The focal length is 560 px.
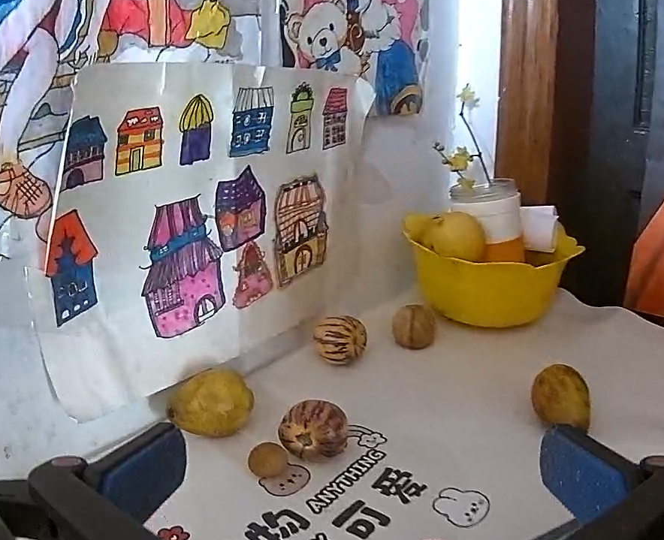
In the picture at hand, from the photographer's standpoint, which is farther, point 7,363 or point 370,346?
point 370,346

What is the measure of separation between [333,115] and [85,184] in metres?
0.275

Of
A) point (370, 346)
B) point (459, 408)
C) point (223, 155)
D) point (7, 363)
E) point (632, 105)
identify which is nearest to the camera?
point (7, 363)

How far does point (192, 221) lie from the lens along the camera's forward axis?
44.5cm

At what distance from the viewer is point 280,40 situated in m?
0.477

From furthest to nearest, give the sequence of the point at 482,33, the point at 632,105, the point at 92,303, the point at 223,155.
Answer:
the point at 632,105 → the point at 482,33 → the point at 223,155 → the point at 92,303

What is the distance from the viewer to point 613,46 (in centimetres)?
76.5

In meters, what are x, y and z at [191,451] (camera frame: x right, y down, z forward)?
(-0.115, 0.145, 0.425)

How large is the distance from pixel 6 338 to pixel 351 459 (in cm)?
27.7

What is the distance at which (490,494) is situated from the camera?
1.250 feet

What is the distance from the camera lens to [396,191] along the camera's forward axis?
0.677 meters

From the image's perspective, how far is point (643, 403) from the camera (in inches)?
18.65

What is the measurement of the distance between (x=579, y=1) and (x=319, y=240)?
0.526m

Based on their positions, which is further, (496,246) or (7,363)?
(496,246)

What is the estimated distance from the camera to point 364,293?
2.185ft

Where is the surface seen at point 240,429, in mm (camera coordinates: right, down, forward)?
(-78, 135, 456)

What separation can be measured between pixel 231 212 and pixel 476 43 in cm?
44.0

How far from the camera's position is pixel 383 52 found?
0.595 metres

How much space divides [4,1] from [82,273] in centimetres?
20.1

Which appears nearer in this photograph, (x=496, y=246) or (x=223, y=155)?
(x=223, y=155)

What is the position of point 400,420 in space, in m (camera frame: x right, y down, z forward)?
(0.059, 0.131, 0.472)

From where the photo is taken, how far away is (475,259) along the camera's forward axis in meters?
0.581

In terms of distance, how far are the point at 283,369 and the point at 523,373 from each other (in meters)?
0.244
